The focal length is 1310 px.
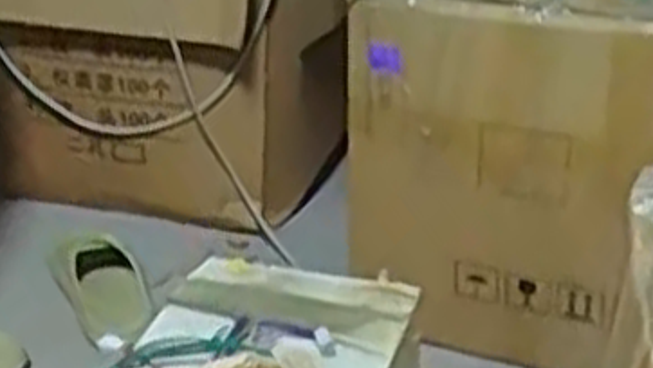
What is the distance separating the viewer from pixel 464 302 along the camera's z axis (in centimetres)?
146.5

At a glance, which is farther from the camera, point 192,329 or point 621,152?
point 621,152

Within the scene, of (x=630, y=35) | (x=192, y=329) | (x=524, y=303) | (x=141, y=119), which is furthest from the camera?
(x=141, y=119)

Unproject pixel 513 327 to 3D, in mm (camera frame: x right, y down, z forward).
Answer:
(203, 156, 1461)

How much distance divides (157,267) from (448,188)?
424mm

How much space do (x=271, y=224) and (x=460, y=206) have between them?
0.392m

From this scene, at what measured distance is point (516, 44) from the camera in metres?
1.341

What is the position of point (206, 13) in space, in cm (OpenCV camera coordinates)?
(-14.6, -20.8, 158.4)

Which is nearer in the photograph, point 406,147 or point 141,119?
point 406,147

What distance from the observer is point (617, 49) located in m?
1.312

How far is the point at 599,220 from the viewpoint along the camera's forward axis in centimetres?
139.2

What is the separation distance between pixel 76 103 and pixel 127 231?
182 mm

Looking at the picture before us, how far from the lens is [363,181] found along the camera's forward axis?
1456 mm

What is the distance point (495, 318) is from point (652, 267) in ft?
1.682

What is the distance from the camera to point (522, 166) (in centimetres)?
139.0

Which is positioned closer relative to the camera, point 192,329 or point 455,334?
point 192,329

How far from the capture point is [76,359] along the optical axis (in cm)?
156.3

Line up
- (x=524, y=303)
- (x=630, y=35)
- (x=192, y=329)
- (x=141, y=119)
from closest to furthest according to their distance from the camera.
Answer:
1. (x=192, y=329)
2. (x=630, y=35)
3. (x=524, y=303)
4. (x=141, y=119)

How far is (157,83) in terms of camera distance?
1.643 metres

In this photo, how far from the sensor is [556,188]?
1388 mm

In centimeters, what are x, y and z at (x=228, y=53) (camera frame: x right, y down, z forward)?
(-12.2, -16.3, 161.9)

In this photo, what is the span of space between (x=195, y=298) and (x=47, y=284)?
409 mm

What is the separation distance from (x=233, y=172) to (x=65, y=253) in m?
0.257
